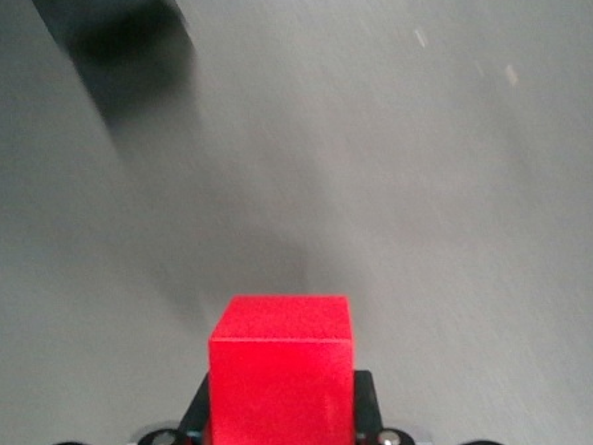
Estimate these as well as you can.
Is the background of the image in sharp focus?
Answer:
No, the background appears blurred.
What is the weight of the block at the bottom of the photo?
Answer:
The weight of the block cannot be determined from the photo.
I'd like to know how much farther pixel (131, 104) is than the red cube at (280, 383) from where the camera is.
Answer:
It's 0.076 meters farther away.
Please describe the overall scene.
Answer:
A bright red block is at the bottom centre of the view, with black gripper parts visible on either side of it. Behind it is a mostly plain grey surface, and a dark, blurry shape appears in the upper left corner.
Pick the farther one: pixel (254, 400) or pixel (350, 255).
Answer:
Probably pixel (350, 255).
Please verify whether the lens is less than 0.08 meters from the point at (102, 0). True or false?
Answer:
false
